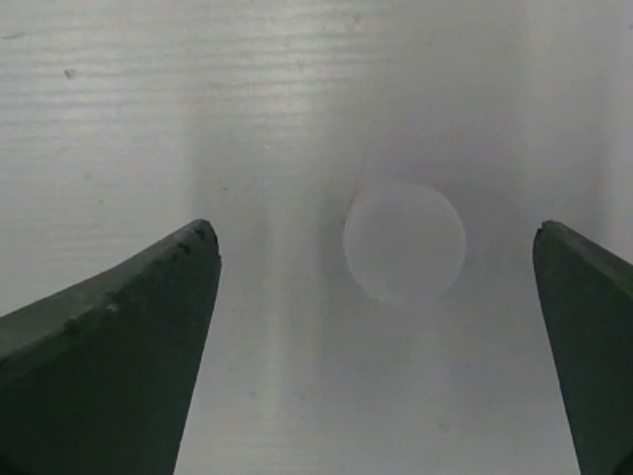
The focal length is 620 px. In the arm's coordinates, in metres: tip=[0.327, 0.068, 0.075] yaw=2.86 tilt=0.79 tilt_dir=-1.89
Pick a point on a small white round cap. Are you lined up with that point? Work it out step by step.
Small white round cap: pixel (405, 242)
Where the gripper would land, going straight down: (371, 198)
Error right in the image ≈ 0.011 m
Error up in the image ≈ -0.014 m
Image right, in the arm's axes = (cos(yaw), sin(yaw)) = (cos(2.86), sin(2.86)) = (-0.961, 0.278)
Image up, in the arm's axes = (-sin(yaw), cos(yaw)) = (-0.278, -0.961)
Move = error right · image right + error up · image up = 0.011 · (-0.961, 0.278) + (-0.014) · (-0.278, -0.961) = (-0.007, 0.017) m
Goal = tip + move = (0.327, 0.068) + (-0.007, 0.017) = (0.320, 0.085) m
Distance to move = √((-0.007)² + 0.017²) = 0.018 m
Lined up (within 0.02 m)? 0.018 < 0.02, so yes
